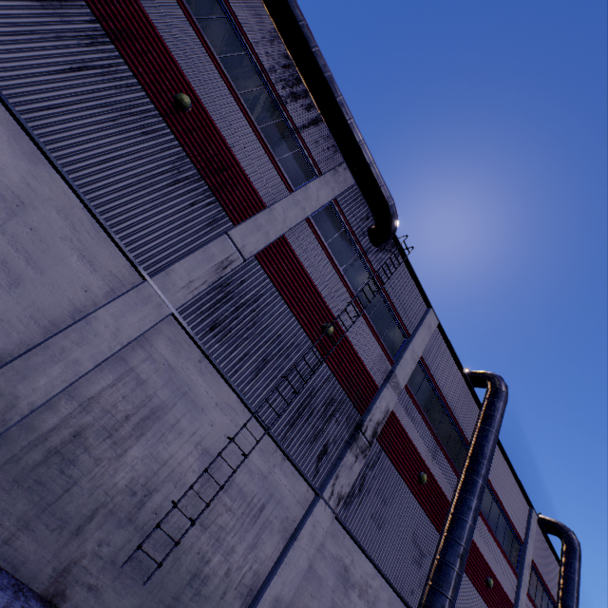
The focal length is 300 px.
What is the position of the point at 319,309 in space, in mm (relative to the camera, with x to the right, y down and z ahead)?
(551, 184, 10680)

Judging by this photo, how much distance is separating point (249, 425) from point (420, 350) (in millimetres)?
8877

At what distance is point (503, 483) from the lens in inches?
704

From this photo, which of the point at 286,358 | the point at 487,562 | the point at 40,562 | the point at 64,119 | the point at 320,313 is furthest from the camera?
the point at 487,562

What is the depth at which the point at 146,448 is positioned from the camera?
22.3ft

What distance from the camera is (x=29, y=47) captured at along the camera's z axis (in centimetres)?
651

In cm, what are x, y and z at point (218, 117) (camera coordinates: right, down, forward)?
(-260, -565, 920)

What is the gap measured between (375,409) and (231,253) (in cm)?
776

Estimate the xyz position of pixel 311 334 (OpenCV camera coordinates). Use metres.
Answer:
(0.24, 1.04, 10.27)

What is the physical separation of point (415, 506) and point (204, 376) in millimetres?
10648

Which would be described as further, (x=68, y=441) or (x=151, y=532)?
(x=151, y=532)

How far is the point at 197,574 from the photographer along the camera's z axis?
708cm

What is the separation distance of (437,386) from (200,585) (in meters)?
12.1

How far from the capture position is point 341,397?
422 inches

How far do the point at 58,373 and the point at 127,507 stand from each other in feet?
10.4

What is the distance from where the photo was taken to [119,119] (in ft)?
24.4

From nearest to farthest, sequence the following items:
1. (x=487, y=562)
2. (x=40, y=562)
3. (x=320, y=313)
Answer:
(x=40, y=562) → (x=320, y=313) → (x=487, y=562)

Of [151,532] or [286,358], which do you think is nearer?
[151,532]

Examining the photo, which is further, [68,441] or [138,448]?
[138,448]

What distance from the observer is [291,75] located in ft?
37.6

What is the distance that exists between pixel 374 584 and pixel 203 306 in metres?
11.1

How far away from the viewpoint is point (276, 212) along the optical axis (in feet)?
32.2

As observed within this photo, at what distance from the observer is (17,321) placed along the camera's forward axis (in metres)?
5.78
